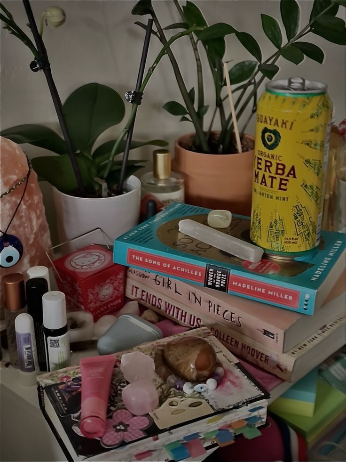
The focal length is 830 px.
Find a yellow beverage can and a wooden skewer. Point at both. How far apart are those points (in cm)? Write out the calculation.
Yellow beverage can: at (289, 166), depth ≈ 77.0 cm
Wooden skewer: at (232, 108), depth ≈ 91.2 cm
Gap across the image ≈ 8.7 cm
Depth gap = 91.2 - 77.0 = 14.2 cm
Total distance = √(gap across the image² + depth gap²) = √(8.7² + 14.2²) = 16.7 cm
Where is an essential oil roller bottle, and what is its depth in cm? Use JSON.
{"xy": [13, 310], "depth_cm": 78.1}
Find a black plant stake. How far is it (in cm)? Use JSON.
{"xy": [134, 101], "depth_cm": 86.6}
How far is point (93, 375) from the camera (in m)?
0.727
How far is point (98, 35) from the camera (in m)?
0.952
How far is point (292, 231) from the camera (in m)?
0.796
